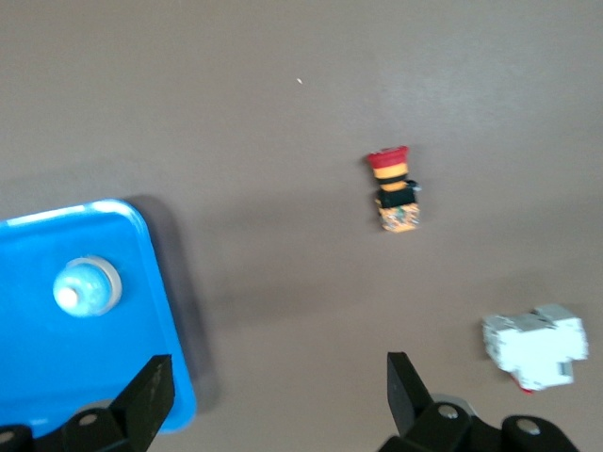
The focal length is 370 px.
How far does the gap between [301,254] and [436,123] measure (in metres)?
0.186

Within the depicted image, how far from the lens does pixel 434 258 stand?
37.4 centimetres

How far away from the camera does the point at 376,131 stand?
0.355 meters

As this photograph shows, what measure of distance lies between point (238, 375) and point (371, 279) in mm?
189

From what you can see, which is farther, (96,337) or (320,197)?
(96,337)

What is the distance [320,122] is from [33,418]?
1.638 ft

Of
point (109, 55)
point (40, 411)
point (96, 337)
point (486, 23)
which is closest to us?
point (486, 23)

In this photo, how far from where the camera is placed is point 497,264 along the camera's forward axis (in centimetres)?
36.9

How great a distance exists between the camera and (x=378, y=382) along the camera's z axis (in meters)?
0.405

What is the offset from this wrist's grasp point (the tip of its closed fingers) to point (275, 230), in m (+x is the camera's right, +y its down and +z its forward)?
(-0.018, -0.057, 0.218)

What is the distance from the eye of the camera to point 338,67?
346mm

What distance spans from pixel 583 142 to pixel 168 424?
1.693ft

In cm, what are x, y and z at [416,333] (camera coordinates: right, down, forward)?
(12.2, 11.4, 39.0)

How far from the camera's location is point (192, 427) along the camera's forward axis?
437 millimetres

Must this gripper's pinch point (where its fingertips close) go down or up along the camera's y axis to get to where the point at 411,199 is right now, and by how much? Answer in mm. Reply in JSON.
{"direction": "up", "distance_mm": 86}

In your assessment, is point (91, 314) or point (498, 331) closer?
point (498, 331)

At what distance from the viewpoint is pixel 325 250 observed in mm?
381

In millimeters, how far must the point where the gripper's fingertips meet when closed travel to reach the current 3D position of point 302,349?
253

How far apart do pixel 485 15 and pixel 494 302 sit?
277 millimetres

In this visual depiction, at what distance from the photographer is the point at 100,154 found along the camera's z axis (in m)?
0.382

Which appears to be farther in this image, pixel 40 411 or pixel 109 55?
pixel 40 411

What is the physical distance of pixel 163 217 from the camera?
0.389 meters

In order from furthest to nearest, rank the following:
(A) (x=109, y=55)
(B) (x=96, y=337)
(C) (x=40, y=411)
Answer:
(C) (x=40, y=411)
(B) (x=96, y=337)
(A) (x=109, y=55)

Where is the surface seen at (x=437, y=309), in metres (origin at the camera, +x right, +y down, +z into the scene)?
(0.142, 0.086, 0.384)

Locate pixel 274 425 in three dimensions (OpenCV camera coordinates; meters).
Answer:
(-0.034, 0.232, 0.426)

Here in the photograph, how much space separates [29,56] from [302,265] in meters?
0.353

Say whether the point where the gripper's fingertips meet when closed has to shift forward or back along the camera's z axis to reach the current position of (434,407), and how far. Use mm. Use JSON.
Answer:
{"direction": "back", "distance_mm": 56}
